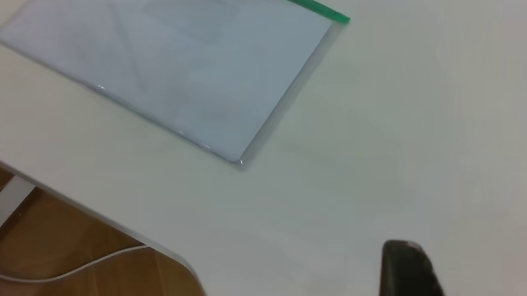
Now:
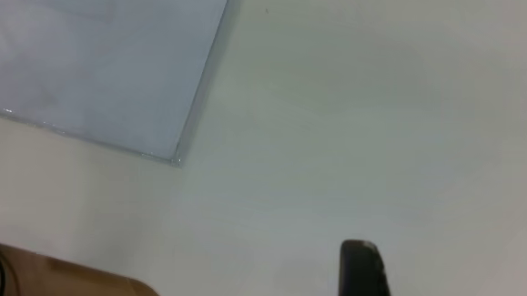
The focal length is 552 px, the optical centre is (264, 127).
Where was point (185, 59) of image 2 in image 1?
[266, 88]
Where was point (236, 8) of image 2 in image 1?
[318, 60]
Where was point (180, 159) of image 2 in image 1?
[243, 163]
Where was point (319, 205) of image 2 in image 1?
[362, 233]
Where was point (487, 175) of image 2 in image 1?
[520, 245]
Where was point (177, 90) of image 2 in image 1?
[254, 110]
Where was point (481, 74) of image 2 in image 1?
[524, 160]
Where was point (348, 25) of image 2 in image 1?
[412, 95]
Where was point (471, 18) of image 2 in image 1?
[519, 115]
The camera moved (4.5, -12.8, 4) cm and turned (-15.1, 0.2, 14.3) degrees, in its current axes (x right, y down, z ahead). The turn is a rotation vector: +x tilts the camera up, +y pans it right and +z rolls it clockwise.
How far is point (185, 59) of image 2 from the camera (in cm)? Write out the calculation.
Match in image 1: (266, 88)
Lens distortion: small
Corrected for the turn = (266, 88) rotated by (15.1, -0.2, -14.3) degrees = (235, -62)
Shift in y = -62 - 59 = -121 px
Pixels from centre = -62 - 127 = -189 px
Depth = (focal length * move down - pixels from centre * move ahead) / shift = (552 * (-12.8) - (-189) * 4) / (-121) = (-7065.6 - (-756)) / (-121) = -6309.6 / (-121) = 52.1 cm
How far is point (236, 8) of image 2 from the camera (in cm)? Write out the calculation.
Match in image 1: (318, 60)
Lens distortion: small
Corrected for the turn = (318, 60) rotated by (15.1, -0.2, -14.3) degrees = (281, -107)
Shift in y = -107 - 8 = -115 px
Pixels from centre = -107 - 127 = -234 px
Depth = (focal length * move down - pixels from centre * move ahead) / shift = (552 * (-12.8) - (-234) * 4) / (-115) = (-7065.6 - (-936)) / (-115) = -6129.6 / (-115) = 53.3 cm
